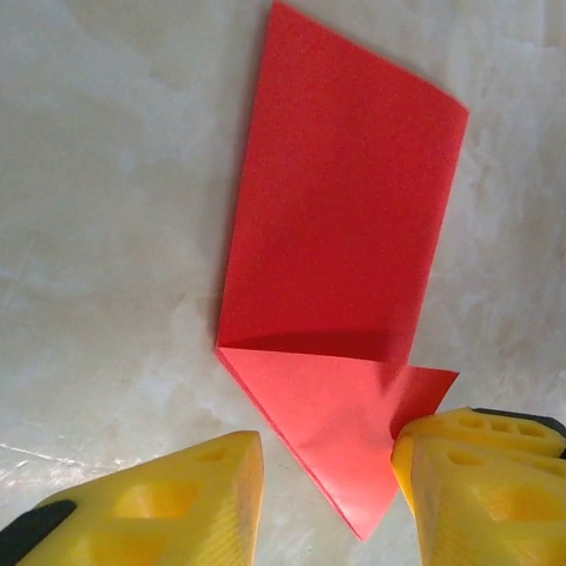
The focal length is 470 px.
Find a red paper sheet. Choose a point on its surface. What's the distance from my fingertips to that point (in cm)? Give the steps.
Where the fingertips would meet: pixel (338, 456), depth ≈ 9.4 cm
Red paper sheet: pixel (350, 158), depth ≈ 15.4 cm
Forward = object depth − fingertip depth = 15.4 − 9.4 = 6.0 cm
Right of the fingertips ≈ 0.5 cm
Down from the fingertips ≈ -7.7 cm
Distance = √(forward² + right² + down²) = √(6.0² + 0.5² + (-7.7)²) = 9.8 cm
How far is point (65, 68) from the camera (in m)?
0.094
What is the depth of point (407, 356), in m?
0.207
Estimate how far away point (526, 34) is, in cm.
21.8
